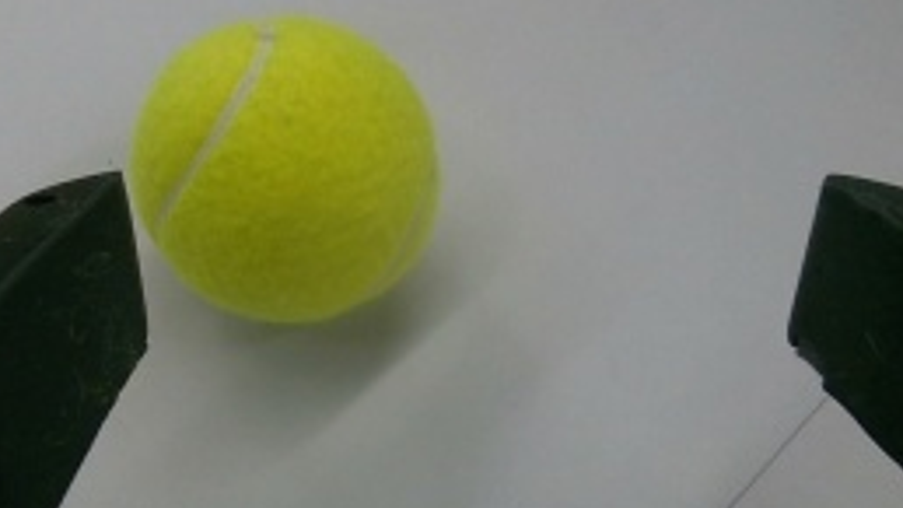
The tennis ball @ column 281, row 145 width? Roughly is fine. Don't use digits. Six centimetres
